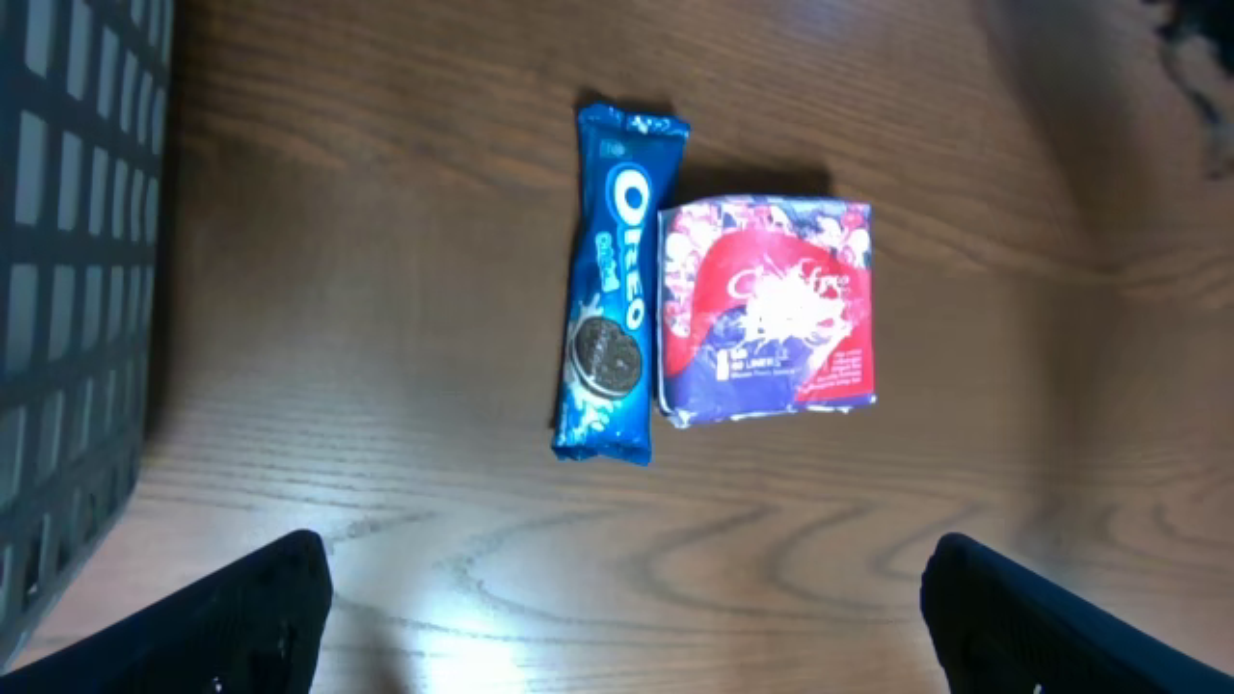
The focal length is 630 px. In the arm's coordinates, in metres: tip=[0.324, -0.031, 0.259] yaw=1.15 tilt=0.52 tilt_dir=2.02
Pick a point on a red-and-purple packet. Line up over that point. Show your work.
Red-and-purple packet: at (764, 257)
Spot straight below the gripper: (453, 376)
Error right in the image: about 0.157 m
Error up in the image: about 0.067 m
Image right, in the arm's axes = (cos(yaw), sin(yaw)) = (cos(1.15), sin(1.15)) = (0.408, 0.913)
Image up, in the arm's axes = (-sin(yaw), cos(yaw)) = (-0.913, 0.408)
Move = error right * image right + error up * image up = 0.157 * (0.408, 0.913) + 0.067 * (-0.913, 0.408) = (0.003, 0.171) m
New position = tip + move = (0.324, -0.031) + (0.003, 0.171) = (0.327, 0.140) m
Length of the move = sqrt(0.003^2 + 0.171^2) = 0.171 m
Lined up before the move (within 0.02 m)? 0.171 >= 0.02, so no
